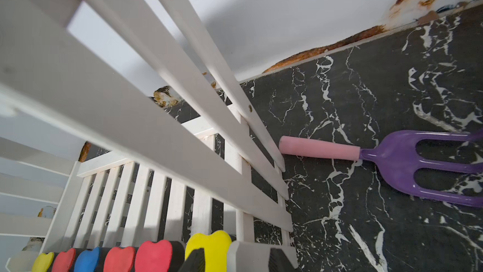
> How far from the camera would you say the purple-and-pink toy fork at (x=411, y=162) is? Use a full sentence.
The purple-and-pink toy fork at (x=411, y=162) sits 8.2 inches from the camera.
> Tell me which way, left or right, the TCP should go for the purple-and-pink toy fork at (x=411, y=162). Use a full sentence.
From the hand's current position, the purple-and-pink toy fork at (x=411, y=162) is to the right.
